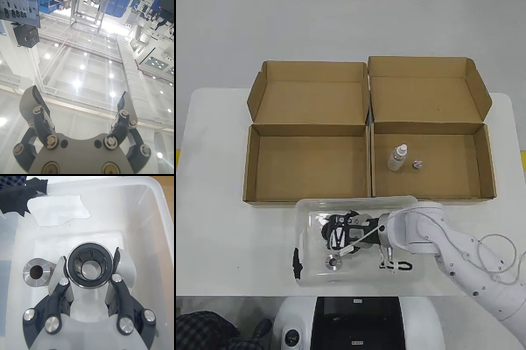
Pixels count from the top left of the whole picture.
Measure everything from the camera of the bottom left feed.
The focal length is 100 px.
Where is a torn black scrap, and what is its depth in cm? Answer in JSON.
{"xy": [16, 196], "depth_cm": 10.1}
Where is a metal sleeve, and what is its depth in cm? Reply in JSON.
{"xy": [36, 273], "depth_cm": 12.9}
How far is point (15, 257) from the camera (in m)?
0.164
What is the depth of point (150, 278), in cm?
11.2
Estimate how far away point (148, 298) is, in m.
0.118
